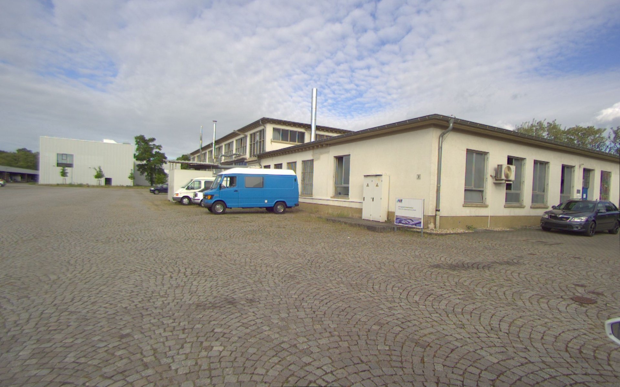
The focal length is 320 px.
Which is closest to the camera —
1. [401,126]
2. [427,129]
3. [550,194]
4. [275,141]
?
[427,129]

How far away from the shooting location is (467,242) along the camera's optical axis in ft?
31.7

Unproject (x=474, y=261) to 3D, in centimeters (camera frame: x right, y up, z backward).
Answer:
(360, -139, -707)

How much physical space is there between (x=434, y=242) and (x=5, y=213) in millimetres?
15475

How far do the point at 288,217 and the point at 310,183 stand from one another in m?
6.23

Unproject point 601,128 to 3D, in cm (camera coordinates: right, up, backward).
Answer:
(4239, 950, -4662)

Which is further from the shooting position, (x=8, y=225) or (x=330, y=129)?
(x=330, y=129)

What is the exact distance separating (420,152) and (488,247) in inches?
200

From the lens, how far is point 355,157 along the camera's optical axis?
53.9 ft

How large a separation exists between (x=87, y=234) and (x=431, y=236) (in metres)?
10.4

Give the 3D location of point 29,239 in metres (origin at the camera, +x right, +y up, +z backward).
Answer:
(-6.92, -1.03, -7.79)

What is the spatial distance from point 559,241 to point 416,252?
623 cm

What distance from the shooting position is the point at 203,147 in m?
51.5

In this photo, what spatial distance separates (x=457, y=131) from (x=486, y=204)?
3708mm

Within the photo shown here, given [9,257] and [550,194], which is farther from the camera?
[550,194]

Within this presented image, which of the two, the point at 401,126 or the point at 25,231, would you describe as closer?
the point at 25,231

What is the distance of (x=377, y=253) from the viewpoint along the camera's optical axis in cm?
767

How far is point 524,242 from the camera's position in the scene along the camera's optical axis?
984cm

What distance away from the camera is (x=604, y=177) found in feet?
68.6

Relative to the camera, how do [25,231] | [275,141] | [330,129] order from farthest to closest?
[330,129], [275,141], [25,231]

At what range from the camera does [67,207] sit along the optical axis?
15635 mm

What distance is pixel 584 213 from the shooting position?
1321cm

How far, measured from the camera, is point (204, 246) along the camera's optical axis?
786 cm
